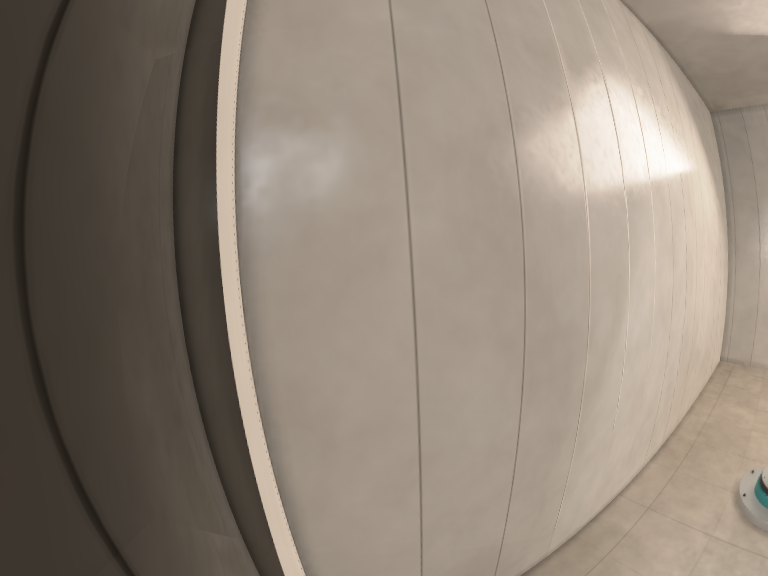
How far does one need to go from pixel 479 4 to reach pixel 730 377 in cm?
370.5

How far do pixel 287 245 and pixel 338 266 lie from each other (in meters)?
0.09

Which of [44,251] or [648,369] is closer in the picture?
[44,251]

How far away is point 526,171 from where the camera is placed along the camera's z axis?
72.4 centimetres

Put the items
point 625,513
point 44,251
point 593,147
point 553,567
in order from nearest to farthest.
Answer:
point 44,251, point 593,147, point 553,567, point 625,513

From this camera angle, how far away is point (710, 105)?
6.257 ft

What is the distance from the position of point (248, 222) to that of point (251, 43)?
1.079 feet

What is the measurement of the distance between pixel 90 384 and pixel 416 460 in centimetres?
64.5

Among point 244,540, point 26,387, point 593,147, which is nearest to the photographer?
point 26,387

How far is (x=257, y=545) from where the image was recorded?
51.2cm

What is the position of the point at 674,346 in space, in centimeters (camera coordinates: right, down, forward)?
(156.6, 31.5, 133.0)

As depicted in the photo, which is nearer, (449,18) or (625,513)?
(449,18)

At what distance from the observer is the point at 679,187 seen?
4.207ft

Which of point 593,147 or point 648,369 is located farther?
point 648,369

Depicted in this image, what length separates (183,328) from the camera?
1.489 feet

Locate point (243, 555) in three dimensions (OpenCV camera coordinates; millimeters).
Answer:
(-254, 484, 440)

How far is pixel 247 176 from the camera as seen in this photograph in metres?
0.48

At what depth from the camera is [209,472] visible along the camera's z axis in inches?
16.31

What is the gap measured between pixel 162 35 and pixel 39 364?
387 millimetres

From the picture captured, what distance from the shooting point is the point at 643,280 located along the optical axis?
1.05 metres

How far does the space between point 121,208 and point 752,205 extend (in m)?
4.31

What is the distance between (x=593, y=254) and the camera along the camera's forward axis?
0.87 metres

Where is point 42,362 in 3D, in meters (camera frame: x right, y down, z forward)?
(-0.148, 0.032, 0.090)
